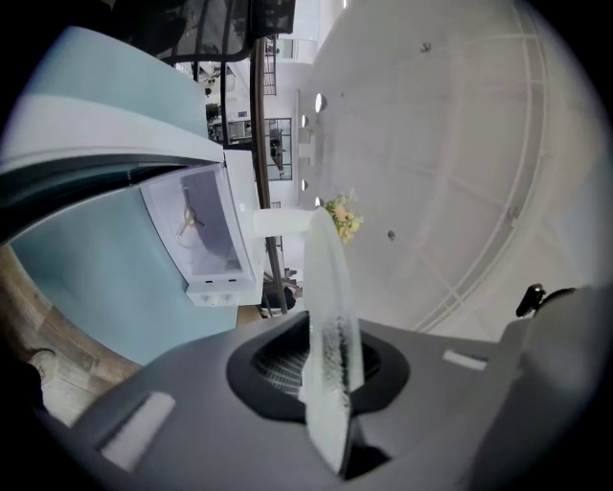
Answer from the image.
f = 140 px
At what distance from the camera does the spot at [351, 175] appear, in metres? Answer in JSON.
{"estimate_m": 3.90}
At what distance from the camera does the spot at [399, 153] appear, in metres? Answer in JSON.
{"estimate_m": 2.33}
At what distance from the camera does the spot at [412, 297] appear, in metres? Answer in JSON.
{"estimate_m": 2.58}
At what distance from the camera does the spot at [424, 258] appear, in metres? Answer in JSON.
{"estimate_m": 2.29}
